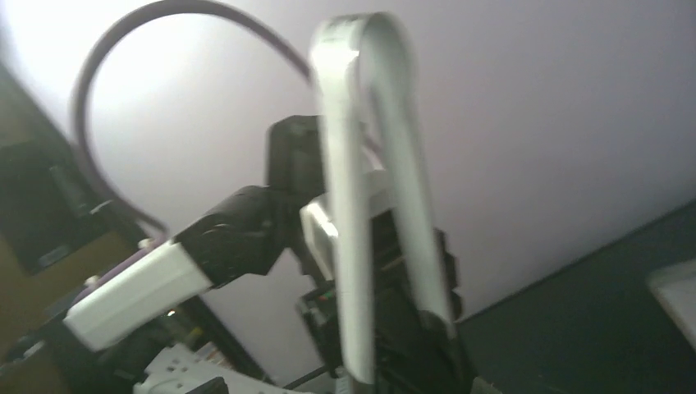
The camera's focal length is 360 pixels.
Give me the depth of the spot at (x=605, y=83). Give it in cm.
57.0 cm
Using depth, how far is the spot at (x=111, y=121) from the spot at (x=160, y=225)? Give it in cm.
19.9 cm
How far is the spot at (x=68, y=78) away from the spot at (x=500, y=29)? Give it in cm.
70.7 cm
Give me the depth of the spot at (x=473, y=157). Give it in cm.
61.0 cm
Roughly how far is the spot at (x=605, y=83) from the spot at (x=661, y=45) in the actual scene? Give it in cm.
9.3 cm
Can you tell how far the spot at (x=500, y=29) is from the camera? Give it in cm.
55.3 cm
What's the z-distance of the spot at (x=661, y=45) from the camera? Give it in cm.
55.2 cm
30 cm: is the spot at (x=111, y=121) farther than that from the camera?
Yes
